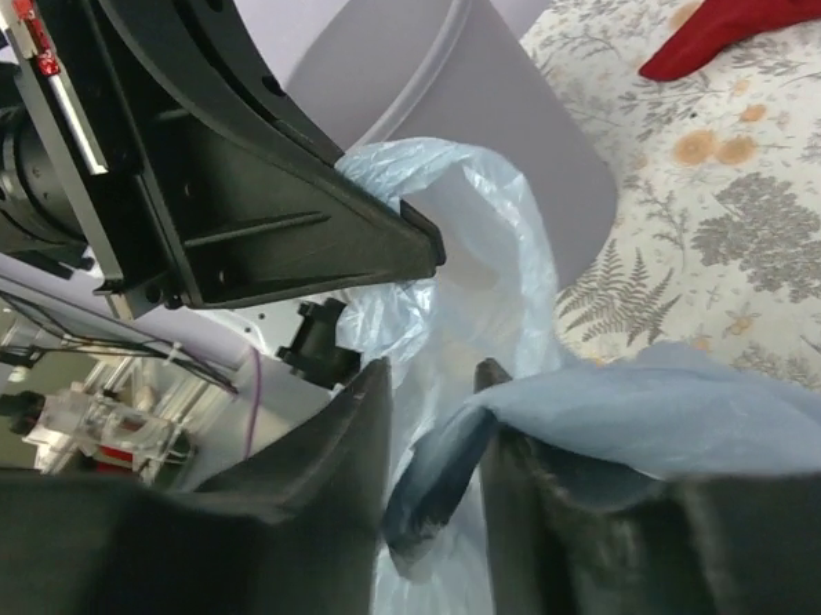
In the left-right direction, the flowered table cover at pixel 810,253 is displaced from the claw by 0.277 meters to the right.
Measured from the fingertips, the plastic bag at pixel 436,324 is 0.040 meters away.
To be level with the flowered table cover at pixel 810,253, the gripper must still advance 0.220 meters.
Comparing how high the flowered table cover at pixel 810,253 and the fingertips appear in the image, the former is higher.
